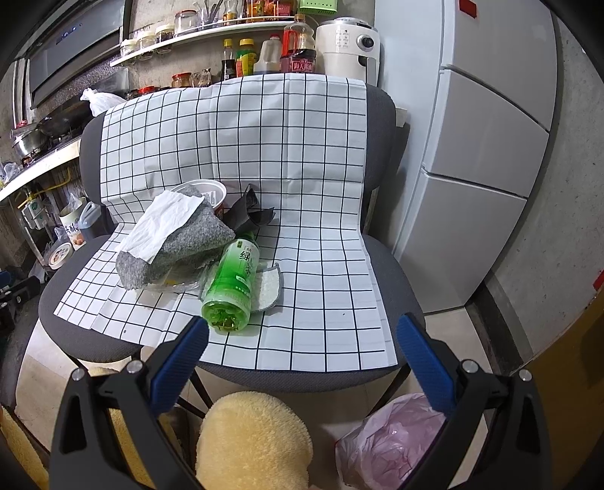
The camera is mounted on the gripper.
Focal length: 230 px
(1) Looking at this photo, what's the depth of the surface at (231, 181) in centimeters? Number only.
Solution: 49.4
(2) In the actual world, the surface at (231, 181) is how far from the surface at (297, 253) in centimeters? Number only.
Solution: 22.2
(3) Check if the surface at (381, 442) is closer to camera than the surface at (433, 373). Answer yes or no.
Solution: No.
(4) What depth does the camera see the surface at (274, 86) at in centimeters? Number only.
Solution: 40.4
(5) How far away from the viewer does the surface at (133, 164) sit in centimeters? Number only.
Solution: 42.3
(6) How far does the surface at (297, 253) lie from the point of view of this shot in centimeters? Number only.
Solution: 47.0
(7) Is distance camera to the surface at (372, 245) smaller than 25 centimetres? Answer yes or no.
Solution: No.
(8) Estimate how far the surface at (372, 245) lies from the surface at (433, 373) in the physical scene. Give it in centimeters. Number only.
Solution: 44.2
